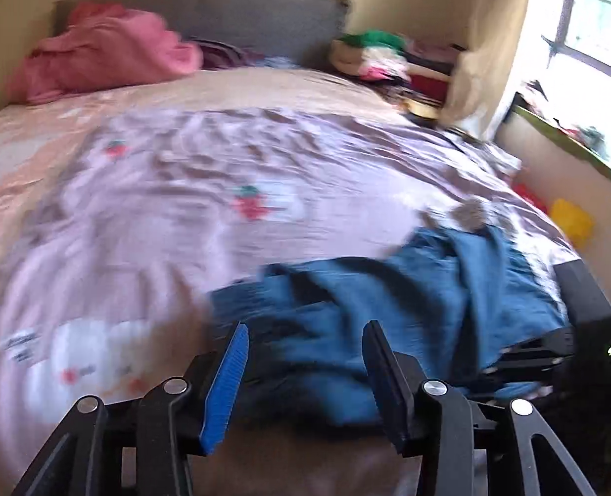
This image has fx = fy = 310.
Quick one: depth of the jeans at <403, 302>, in centimetres? Digits only. 26.4
Can you tell how far the bed at <116, 217> is from the camera, in centimetres? Digits only. 30.9
Say whether point <437, 245> sits closer to the lens than point <68, 146> does. True or false? true
Need to know the nearer one: point <257, 147> or point <395, 490>. point <395, 490>
what is distance of point <67, 190> to the camera
I need it in centimetres. Digits only. 31.3
What's the spatial distance between the bed at <116, 217> and the jeans at <403, 302>, in centimetres? Digits only. 32.6
